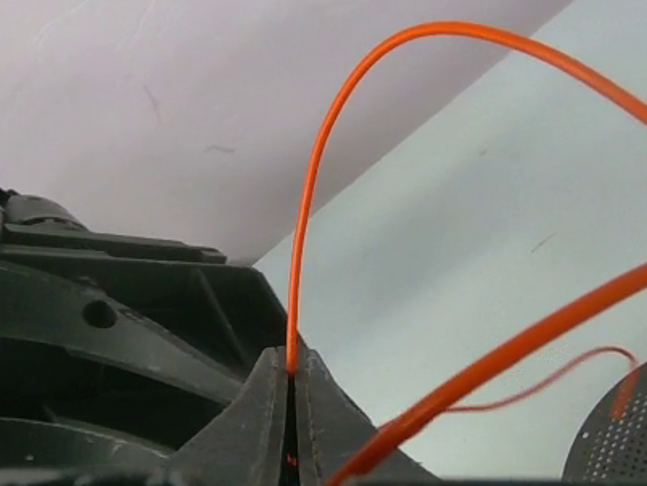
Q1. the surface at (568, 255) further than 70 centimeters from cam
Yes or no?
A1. no

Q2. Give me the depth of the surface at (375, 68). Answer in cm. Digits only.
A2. 73.2

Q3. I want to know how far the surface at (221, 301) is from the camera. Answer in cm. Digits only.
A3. 20.6

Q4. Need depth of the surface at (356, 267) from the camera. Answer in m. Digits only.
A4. 0.670

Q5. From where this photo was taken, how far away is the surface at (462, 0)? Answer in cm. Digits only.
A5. 70.8

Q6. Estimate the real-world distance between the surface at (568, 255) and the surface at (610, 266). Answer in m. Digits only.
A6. 0.037

